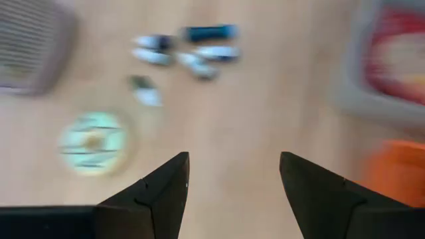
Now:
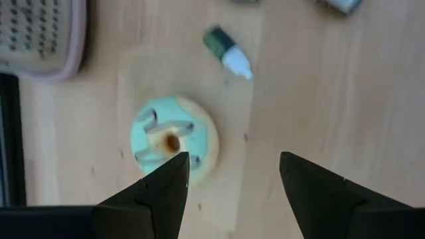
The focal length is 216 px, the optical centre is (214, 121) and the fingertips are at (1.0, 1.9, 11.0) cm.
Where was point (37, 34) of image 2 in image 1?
[19, 60]
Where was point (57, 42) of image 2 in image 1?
[31, 67]
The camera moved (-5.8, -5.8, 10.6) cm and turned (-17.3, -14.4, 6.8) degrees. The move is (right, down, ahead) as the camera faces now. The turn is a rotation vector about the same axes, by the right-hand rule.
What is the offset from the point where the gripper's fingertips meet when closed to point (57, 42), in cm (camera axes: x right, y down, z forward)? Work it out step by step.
Match in image 1: (31, 67)
Lens distortion: too large to triangulate
Depth by eye ≈ 19.4 cm
Right of the camera ≈ -14.3 cm
Down from the camera ≈ -7.3 cm
Offset = (right, down, depth) - fingertips = (-14.3, -7.3, 19.4) - (1.0, 1.9, 11.0) = (-15.3, -9.2, 8.4) cm
Between the fingers? no
